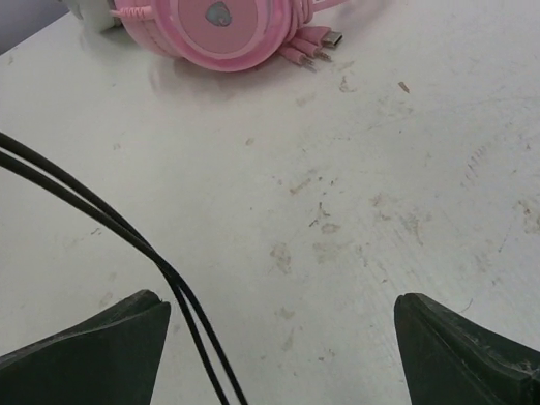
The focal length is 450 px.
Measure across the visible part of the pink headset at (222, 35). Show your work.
Real size ≈ 16.4 cm
Edge pixels: (130, 35), (340, 35)
Size in pixels = 340 - 130 = 210 px
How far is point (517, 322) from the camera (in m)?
0.201
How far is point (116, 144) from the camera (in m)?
0.372
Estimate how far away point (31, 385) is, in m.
0.074
